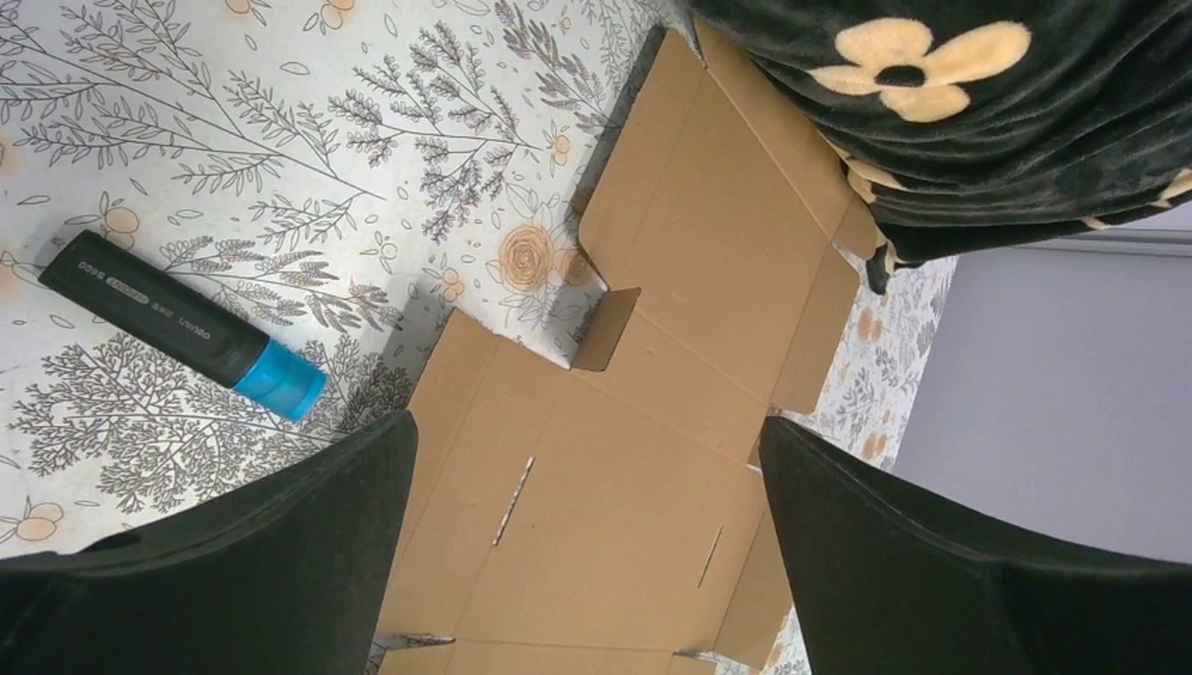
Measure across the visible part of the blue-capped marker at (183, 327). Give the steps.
True span: about 2.6 cm
Opposite edges: (168, 354), (202, 296)
Span in pixels = sqrt((202 - 168)^2 + (354 - 296)^2) = 67 px
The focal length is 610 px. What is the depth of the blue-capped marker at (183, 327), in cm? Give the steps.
Depth = focal length * true span / span in pixels = 610 * 2.6 / 67 = 23.7 cm
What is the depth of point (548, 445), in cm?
39.7
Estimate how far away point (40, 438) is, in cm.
22.2
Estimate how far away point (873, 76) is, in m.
0.365
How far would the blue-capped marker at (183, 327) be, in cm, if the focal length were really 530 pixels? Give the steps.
Depth = focal length * true span / span in pixels = 530 * 2.6 / 67 = 20.6 cm
